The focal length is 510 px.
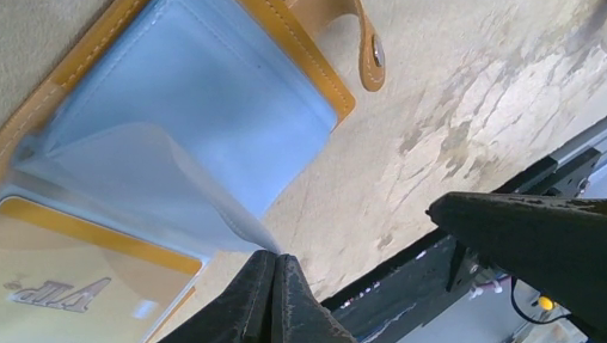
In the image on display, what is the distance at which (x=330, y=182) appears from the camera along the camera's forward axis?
24.1cm

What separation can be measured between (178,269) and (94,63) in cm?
9.7

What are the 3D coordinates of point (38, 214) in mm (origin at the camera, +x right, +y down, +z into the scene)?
(-76, 12, 147)

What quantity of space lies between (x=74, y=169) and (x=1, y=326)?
0.201 ft

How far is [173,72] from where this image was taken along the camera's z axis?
14.4cm

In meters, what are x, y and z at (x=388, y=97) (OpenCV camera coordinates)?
(0.038, -0.033, 0.230)

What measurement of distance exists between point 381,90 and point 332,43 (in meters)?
0.04

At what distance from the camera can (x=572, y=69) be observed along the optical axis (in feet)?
1.16

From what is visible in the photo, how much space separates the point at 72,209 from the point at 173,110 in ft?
0.14

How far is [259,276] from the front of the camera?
0.384 ft

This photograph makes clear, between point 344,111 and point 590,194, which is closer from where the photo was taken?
point 344,111

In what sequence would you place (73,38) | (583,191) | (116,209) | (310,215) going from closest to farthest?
(73,38)
(116,209)
(310,215)
(583,191)

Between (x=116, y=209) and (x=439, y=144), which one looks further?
(x=439, y=144)

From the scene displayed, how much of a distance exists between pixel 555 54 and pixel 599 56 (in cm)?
7.8

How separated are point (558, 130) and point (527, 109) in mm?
89

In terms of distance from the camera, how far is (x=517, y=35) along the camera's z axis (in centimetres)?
27.2

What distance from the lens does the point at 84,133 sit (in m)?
0.14

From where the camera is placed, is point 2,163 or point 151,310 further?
point 151,310

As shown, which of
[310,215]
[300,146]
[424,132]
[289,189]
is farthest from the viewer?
[424,132]

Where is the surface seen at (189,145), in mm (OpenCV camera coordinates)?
(-36, -8, 163)

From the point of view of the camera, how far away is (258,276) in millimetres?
117

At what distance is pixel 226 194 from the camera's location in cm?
18.2

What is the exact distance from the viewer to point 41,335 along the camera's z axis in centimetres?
17.5
